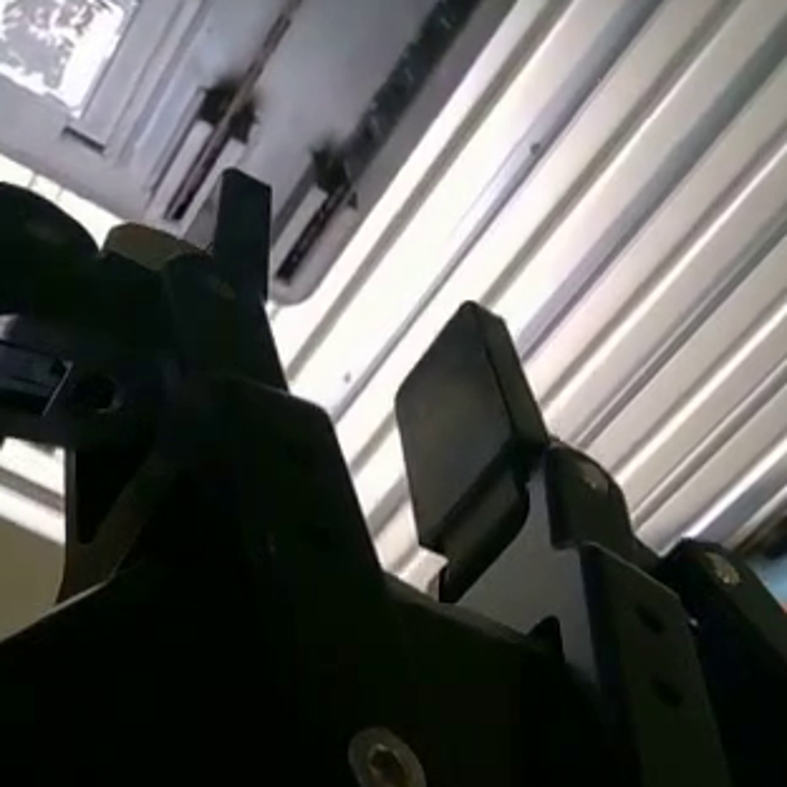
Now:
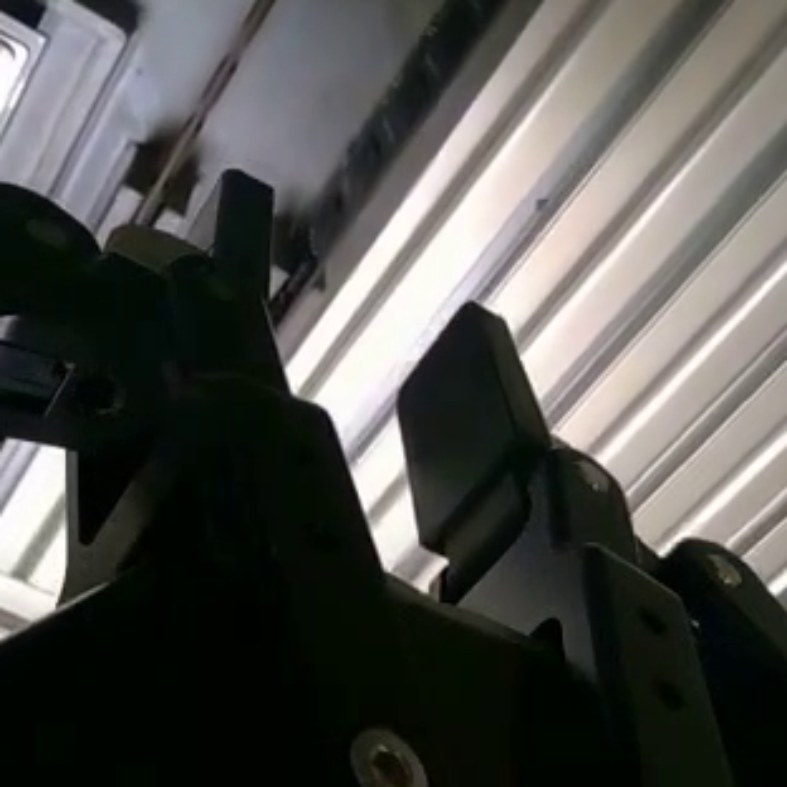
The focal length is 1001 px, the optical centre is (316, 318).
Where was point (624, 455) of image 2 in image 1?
[606, 364]
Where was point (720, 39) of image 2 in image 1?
[679, 5]
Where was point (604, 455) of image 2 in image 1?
[589, 364]
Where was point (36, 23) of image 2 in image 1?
out of view
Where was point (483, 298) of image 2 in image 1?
[486, 224]
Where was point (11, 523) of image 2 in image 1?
hidden
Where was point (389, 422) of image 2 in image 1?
[408, 333]
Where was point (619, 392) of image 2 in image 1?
[601, 307]
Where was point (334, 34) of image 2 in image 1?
out of view
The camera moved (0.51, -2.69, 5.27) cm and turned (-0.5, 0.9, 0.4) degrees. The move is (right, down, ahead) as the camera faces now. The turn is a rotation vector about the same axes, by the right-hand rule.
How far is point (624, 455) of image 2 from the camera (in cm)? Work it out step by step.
In image 1: (606, 364)
Lens distortion: small
With the camera's turn undone = (606, 364) rotated by (0.5, -0.9, -0.4) degrees = (589, 353)
Parallax in y = 353 − 455 = -102 px
Pixels from centre = 353 − 318 = 35 px
Depth = (focal length × move down − pixels from centre × move ahead) / parallax = (1001 × (-2.69) − 35 × 5.27) / (-102) = (-2692.69 − 184.45) / (-102) = -2877.14 / (-102) = 28.2 cm
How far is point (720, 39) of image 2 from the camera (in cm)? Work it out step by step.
In image 1: (679, 5)
Lens distortion: small
With the camera's turn undone = (679, 5) rotated by (0.5, -0.9, -0.4) degrees = (660, -5)
Parallax in x = 660 − 720 = -60 px
Pixels from centre = 660 − 316 = 344 px
Depth = (focal length × move right − pixels from centre × move ahead) / parallax = (1001 × 0.51 − 344 × 5.27) / (-60) = (510.51 − 1812.88) / (-60) = -1302.37 / (-60) = 21.7 cm
